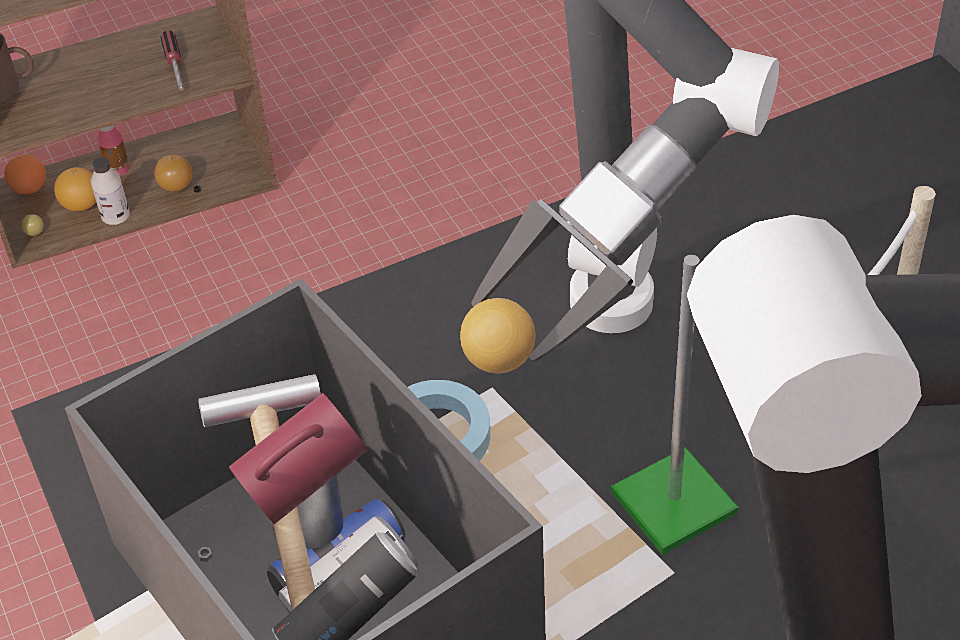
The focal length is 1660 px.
* **distance from camera to the mug near 298,458:** 1.5 m
* **the spot at 321,282 vs the spot at 374,559 closest:** the spot at 374,559
* **the hammer near 263,426 range from camera:** 1.5 m
* **the spot at 540,587 depth (from camera):** 1.5 m
* **the spot at 86,88 behind the spot at 432,287 (depth):** 1.0 m
* **the spot at 865,561 distance from lens:** 1.0 m
* **depth of the spot at 125,357:** 2.9 m
